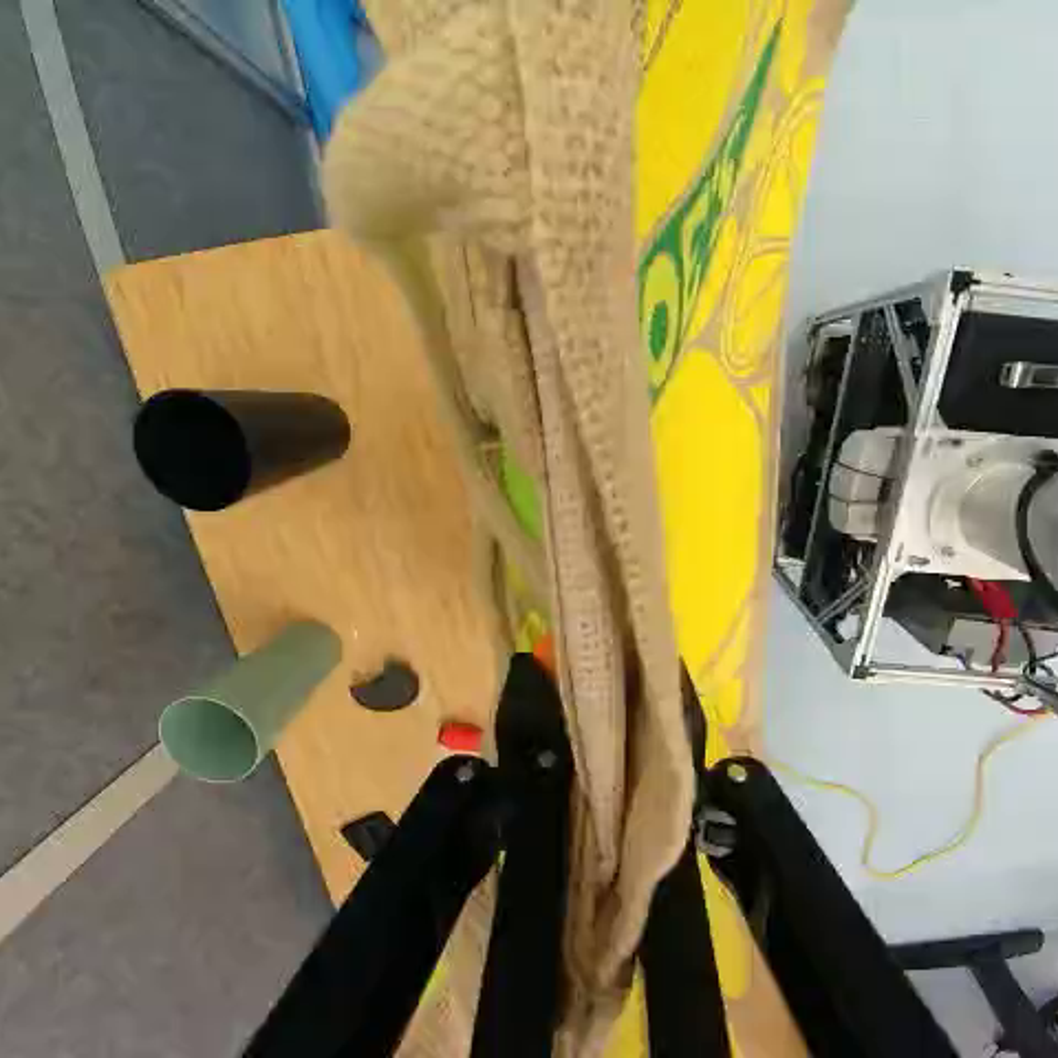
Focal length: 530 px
How wide does the green cup @ column 217, row 728 measure?
(1) 3 centimeters
(2) 36 centimeters
(3) 8 centimeters
(4) 17 centimeters
(3) 8 centimeters

Depth of the green cup @ column 217, row 728 from the viewer?
(1) 433 centimeters
(2) 49 centimeters
(3) 101 centimeters
(4) 210 centimeters
(2) 49 centimeters

What's the distance from my viewpoint to the dark cup @ column 212, row 446?
(1) 23 centimeters
(2) 44 centimeters
(3) 86 centimeters
(2) 44 centimeters

